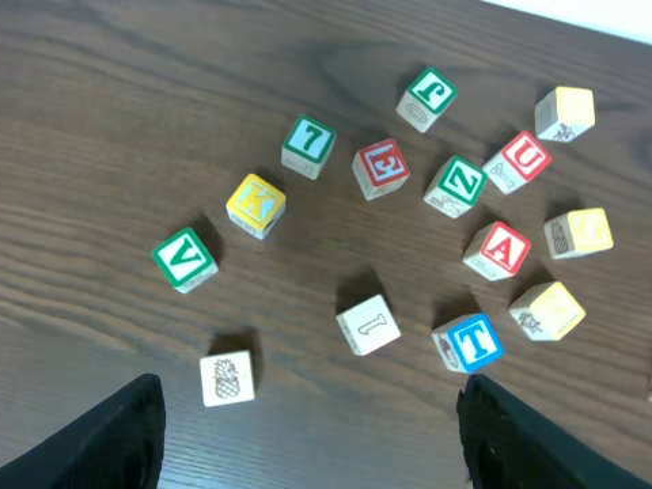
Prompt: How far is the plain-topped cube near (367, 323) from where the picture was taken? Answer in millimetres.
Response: Roughly 285 mm from the viewpoint.

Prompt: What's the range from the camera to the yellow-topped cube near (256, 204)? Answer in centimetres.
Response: The yellow-topped cube near (256, 204) sits about 29.6 cm away.

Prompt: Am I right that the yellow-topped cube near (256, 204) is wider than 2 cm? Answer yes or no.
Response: yes

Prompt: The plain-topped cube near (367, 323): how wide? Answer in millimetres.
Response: Roughly 33 mm.

